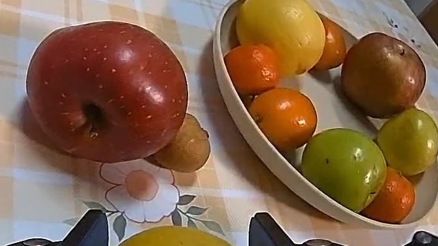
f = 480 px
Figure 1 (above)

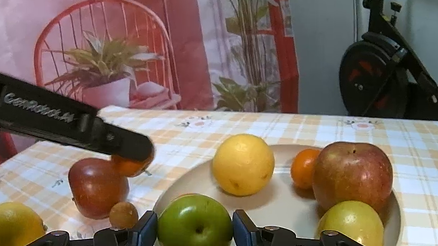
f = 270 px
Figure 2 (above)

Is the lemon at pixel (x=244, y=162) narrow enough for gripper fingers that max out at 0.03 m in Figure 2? no
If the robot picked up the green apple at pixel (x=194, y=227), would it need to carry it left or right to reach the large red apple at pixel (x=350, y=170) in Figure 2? right
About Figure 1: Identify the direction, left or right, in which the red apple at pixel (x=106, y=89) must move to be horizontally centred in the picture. right
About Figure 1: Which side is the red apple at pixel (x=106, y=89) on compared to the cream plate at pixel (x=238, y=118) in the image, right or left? left
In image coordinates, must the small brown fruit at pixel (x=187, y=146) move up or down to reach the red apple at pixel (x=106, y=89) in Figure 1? up
